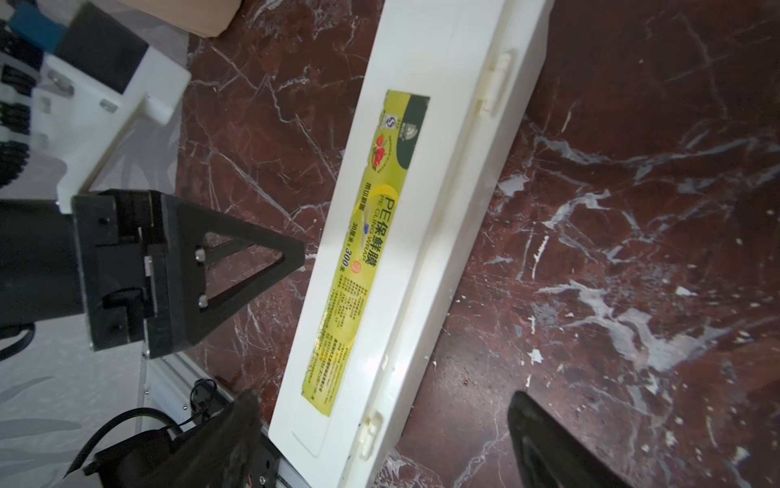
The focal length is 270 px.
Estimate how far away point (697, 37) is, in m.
0.17
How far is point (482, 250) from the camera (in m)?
0.23
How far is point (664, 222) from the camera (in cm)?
17.3
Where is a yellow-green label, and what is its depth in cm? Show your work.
Location: (402, 116)
Endpoints: (315, 407), (408, 93)
Apparent size = sqrt((408 - 315)**2 + (407 - 93)**2) = 327 px
True size ~ 21.0 cm
Depth = focal length * true size / apparent size = 270 * 21.0 / 327 = 17.3 cm
